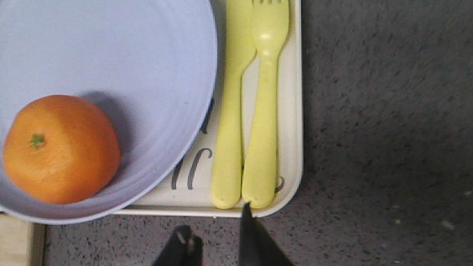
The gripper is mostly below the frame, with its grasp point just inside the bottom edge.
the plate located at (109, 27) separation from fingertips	254mm
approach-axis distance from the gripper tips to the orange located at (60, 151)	134mm
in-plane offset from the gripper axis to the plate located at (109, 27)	Left by 84mm; up by 41mm
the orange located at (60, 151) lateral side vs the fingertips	Left
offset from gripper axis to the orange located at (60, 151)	Left by 94mm; down by 23mm
